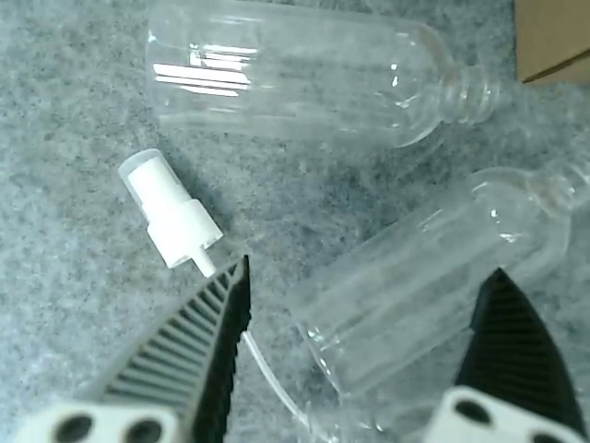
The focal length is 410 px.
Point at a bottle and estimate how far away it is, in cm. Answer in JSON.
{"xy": [283, 71], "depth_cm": 16.2}
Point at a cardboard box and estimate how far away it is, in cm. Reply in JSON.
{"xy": [551, 27], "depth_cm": 14.7}
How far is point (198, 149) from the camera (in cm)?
16.7
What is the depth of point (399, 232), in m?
0.162
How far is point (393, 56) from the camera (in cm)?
15.8
